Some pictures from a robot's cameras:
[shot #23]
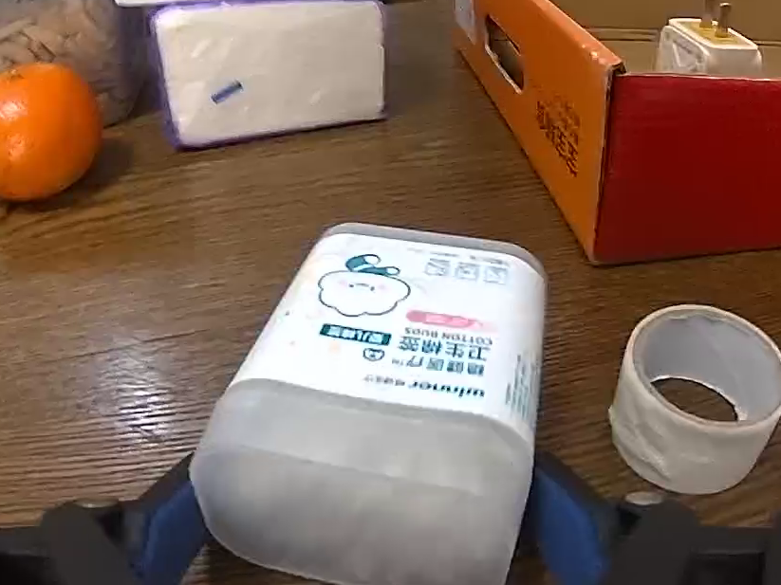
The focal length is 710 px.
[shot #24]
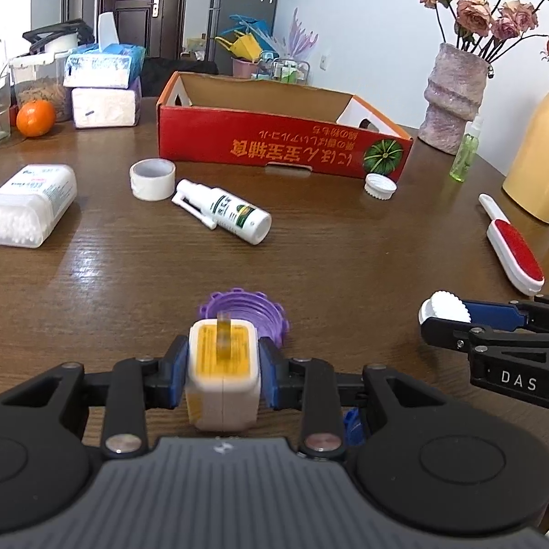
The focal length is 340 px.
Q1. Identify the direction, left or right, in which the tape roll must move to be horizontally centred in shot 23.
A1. Left

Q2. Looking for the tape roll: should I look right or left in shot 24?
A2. Left

